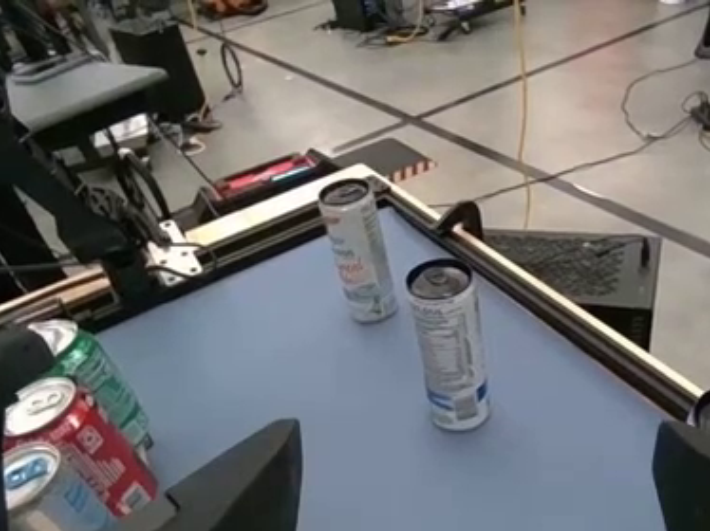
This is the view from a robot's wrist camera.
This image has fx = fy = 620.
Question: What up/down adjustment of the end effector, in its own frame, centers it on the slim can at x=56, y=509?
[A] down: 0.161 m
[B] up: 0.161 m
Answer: [A] down: 0.161 m

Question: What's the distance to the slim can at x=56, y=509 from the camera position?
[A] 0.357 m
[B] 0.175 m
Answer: [A] 0.357 m

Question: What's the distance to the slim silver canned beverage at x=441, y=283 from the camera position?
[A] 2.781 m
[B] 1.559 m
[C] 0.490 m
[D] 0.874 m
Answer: [C] 0.490 m

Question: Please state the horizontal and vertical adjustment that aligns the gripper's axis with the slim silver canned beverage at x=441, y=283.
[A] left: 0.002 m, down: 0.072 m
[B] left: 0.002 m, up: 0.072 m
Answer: [A] left: 0.002 m, down: 0.072 m

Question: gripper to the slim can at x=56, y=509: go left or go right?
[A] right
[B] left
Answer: [B] left

